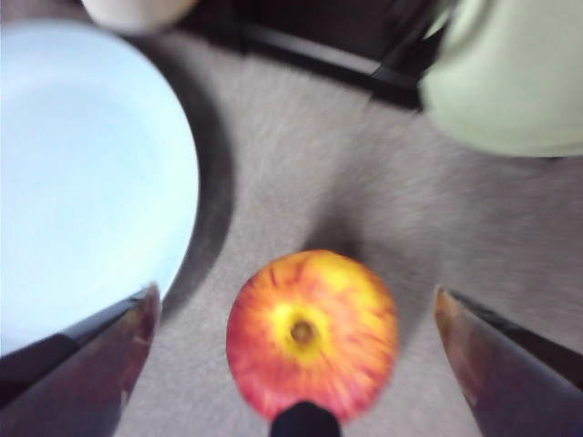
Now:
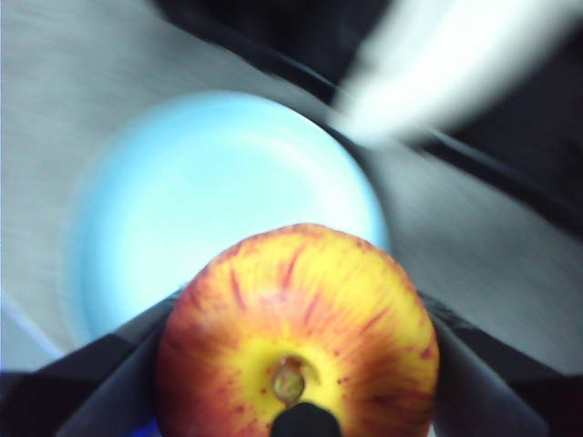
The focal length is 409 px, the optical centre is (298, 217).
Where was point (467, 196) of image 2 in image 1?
[290, 91]
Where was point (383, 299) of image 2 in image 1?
moved
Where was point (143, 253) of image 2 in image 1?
out of view
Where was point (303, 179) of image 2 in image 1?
[115, 106]
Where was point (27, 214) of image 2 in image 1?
out of view
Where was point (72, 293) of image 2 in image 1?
out of view
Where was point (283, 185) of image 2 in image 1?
[95, 116]
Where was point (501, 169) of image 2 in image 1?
[310, 52]
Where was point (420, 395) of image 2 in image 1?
on the gripper
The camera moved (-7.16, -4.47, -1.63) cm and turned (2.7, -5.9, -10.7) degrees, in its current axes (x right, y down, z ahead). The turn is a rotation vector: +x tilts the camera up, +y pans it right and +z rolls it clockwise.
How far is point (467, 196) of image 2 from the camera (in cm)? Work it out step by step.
Same point in image 1: (290, 91)
Lens distortion: small
Without the rotation = (290, 91) rotated by (-2.7, 5.9, 10.7) degrees = (353, 116)
Parallax in x = 353 - 467 = -114 px
Pixels from centre = 353 - 298 = 55 px
Depth = (focal length * move right - pixels from centre * move ahead) / parallax = (409 * (-7.16) - 55 * (-1.63)) / (-114) = (-2928.44 - (-89.65)) / (-114) = -2838.79 / (-114) = 24.9 cm
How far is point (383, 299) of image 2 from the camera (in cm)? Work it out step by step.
Same point in image 1: it moved, so can't triangulate
Depth ~ 8.8 cm
